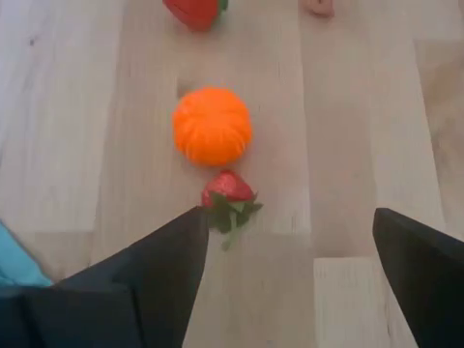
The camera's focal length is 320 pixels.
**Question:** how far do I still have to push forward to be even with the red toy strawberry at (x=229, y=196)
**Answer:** 71 millimetres.

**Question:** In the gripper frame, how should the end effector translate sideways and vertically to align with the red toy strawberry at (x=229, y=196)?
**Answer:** Left: 32 millimetres / down: 23 millimetres.

